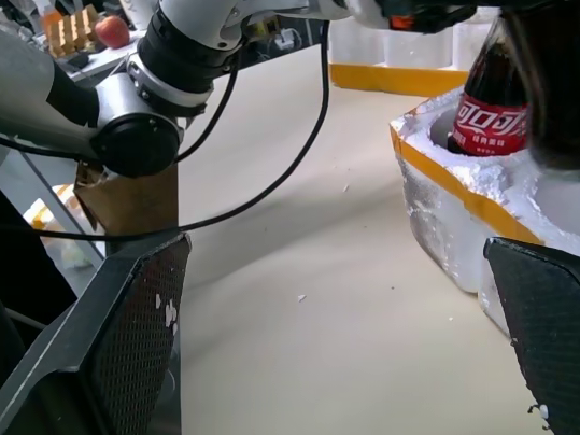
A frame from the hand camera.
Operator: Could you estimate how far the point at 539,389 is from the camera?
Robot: 8cm
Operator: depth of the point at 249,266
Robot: 37cm
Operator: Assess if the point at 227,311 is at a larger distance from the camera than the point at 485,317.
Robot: yes
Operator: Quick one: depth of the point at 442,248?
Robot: 29cm
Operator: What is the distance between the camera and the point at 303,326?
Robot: 31cm
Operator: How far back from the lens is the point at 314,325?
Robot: 31cm
